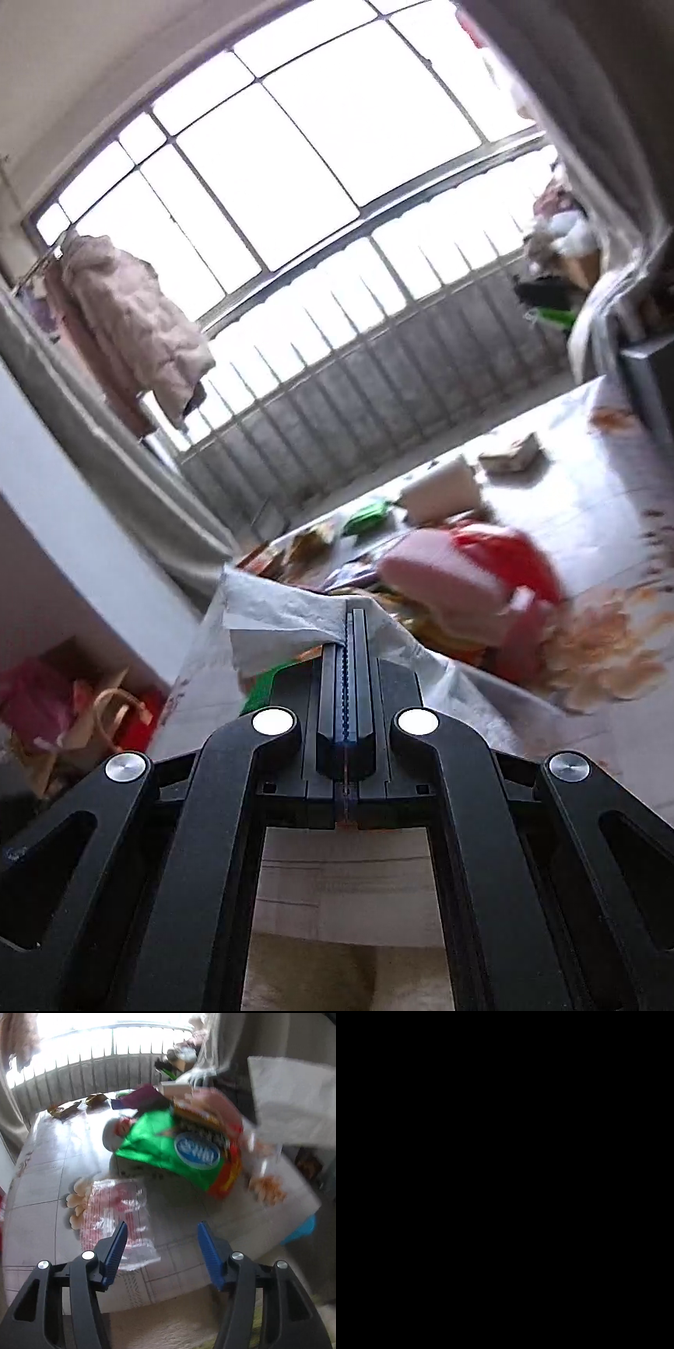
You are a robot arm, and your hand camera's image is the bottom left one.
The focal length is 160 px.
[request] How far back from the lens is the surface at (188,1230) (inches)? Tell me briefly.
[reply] The surface at (188,1230) sits about 7.2 inches away.
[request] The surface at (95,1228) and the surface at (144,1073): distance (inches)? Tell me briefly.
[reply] Approximately 85.5 inches.
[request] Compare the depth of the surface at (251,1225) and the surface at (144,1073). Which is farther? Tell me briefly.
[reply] The surface at (144,1073) sits farther back.
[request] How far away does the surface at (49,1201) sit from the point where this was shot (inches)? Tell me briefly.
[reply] Roughly 7.3 inches.
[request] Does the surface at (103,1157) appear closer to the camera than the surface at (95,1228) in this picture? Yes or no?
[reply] no
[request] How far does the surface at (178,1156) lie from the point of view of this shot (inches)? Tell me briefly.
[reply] 7.0 inches, roughly.
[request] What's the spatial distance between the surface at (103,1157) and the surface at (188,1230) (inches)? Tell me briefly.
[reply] Around 7.2 inches.
